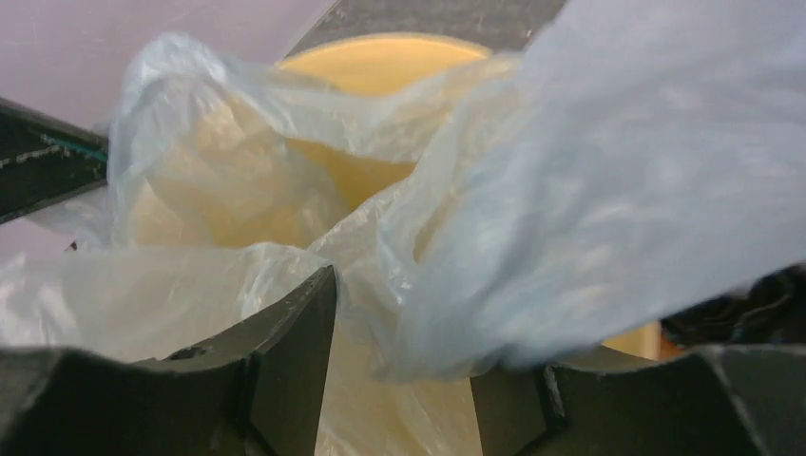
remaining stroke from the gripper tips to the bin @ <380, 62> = 103 mm
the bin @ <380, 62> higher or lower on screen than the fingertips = higher
